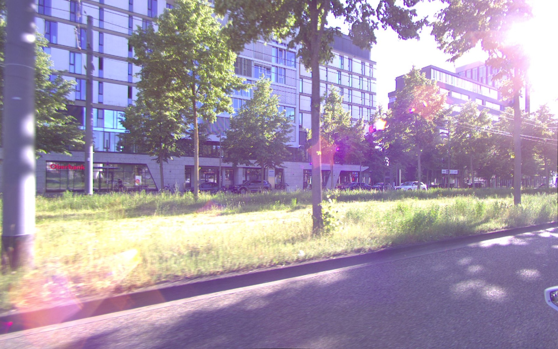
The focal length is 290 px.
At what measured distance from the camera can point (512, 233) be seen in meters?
8.06

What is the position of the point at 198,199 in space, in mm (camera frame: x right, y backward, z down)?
(-4296, -14891, 1131)

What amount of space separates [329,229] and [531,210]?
8.19 metres

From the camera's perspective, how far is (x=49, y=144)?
69.6ft

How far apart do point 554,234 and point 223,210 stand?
10.2 metres

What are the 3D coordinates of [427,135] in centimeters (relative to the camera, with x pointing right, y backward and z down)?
(1359, -2665, -365)

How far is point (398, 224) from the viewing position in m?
6.63

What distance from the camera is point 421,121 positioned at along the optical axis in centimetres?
2689

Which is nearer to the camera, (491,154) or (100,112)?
(100,112)

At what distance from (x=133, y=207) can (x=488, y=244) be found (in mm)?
12320

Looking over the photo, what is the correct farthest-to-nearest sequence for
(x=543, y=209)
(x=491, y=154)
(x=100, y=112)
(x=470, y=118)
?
1. (x=491, y=154)
2. (x=100, y=112)
3. (x=470, y=118)
4. (x=543, y=209)

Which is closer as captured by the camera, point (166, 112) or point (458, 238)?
point (458, 238)

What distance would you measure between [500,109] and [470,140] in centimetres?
1132

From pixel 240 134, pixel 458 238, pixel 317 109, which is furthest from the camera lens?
pixel 240 134

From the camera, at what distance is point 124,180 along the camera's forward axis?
36.4m

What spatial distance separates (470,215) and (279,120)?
23.7m

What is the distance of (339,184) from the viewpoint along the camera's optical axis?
148 ft

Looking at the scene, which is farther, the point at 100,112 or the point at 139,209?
the point at 100,112

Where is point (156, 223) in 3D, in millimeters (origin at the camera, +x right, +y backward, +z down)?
(-3522, -8084, 1263)

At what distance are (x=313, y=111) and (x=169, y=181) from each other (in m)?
36.2

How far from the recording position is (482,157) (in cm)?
4931

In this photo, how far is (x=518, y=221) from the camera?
348 inches

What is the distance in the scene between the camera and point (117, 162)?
36002 millimetres
